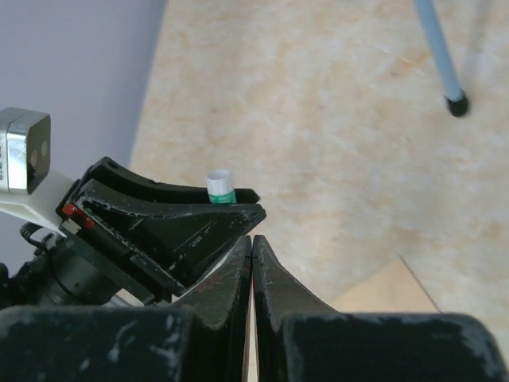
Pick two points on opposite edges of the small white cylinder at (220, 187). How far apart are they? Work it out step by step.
True span ~ 2.6 cm
Endpoints: (218, 169), (222, 203)
Span in the image = sqrt((222 - 218)**2 + (203 - 169)**2) = 34 px
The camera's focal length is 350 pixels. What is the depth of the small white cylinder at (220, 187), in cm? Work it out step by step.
Depth = focal length * true span / span in the image = 350 * 2.6 / 34 = 26.8 cm
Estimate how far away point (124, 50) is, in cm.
76.7
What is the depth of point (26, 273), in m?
0.24
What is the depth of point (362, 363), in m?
0.03
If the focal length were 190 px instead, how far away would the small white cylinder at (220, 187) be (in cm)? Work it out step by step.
Depth = focal length * true span / span in the image = 190 * 2.6 / 34 = 14.5 cm
